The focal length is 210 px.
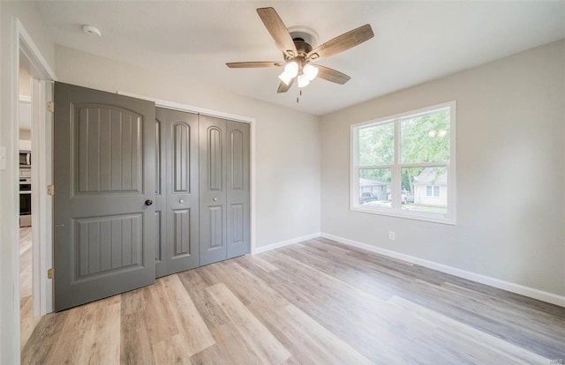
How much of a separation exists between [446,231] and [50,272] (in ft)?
14.1

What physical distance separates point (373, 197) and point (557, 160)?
2.00 m

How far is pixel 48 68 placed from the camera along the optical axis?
1802 millimetres

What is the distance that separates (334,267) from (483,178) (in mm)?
2072

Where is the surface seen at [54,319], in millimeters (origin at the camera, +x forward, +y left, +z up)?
(1832, 1967, -1183)

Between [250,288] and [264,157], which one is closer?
[250,288]

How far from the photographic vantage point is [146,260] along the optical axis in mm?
2373

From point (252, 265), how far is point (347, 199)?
2.06m

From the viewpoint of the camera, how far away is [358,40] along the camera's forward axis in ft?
5.03

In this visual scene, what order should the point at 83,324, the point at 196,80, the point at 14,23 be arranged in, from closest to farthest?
the point at 14,23 < the point at 83,324 < the point at 196,80

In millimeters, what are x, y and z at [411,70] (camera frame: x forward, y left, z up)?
(2568, -1563, 1349)

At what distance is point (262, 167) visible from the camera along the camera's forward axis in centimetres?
352

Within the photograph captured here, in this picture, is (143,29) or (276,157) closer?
(143,29)

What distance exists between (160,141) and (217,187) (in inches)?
36.5

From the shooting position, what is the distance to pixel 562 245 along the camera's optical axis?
2025mm

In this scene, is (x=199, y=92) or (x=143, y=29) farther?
(x=199, y=92)

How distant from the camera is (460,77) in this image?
260 cm

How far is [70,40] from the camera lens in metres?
1.98

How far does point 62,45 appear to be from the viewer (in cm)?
205

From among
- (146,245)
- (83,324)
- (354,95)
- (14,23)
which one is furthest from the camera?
(354,95)

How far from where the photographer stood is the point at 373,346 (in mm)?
1568

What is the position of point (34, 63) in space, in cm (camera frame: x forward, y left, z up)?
(165, 192, 92)

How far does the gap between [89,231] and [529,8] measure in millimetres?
4234
